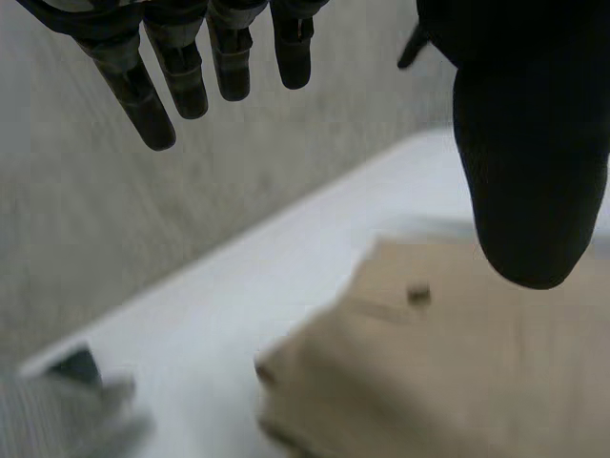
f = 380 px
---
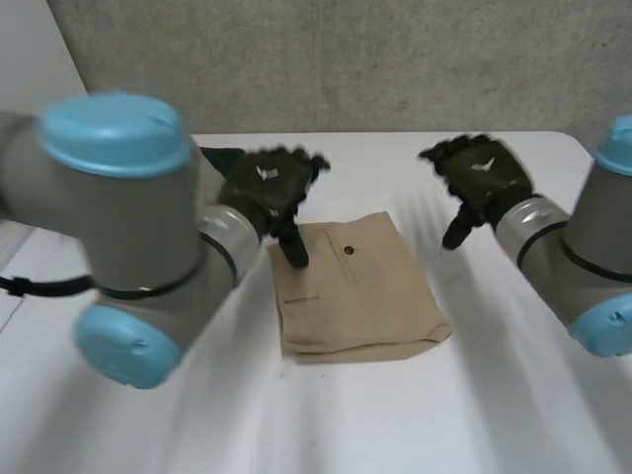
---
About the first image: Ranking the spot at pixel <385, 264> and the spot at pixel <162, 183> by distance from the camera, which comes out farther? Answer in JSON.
{"result": "spot at pixel <162, 183>"}

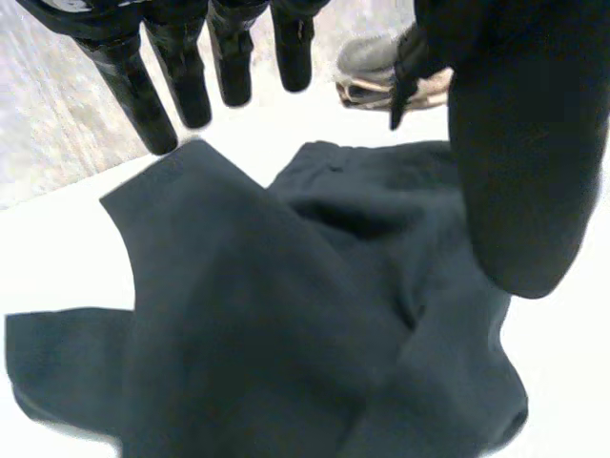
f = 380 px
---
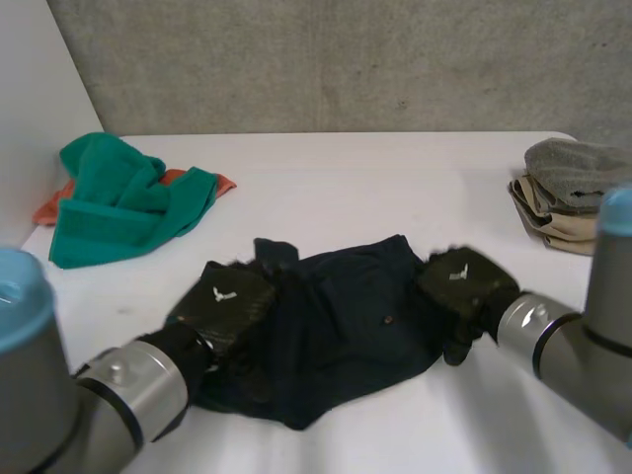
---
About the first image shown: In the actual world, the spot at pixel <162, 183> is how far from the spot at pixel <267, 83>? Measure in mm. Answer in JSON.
{"result_mm": 273}

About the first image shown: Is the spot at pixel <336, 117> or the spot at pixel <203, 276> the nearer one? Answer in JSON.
{"result": "spot at pixel <203, 276>"}

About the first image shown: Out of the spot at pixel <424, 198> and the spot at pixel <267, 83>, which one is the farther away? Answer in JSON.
{"result": "spot at pixel <267, 83>"}

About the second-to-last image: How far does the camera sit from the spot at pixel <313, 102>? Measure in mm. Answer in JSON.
{"result_mm": 834}

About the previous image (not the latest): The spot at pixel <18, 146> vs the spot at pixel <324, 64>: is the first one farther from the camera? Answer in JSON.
{"result": false}

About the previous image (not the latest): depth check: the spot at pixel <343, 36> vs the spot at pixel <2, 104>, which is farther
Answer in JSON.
{"result": "spot at pixel <343, 36>"}

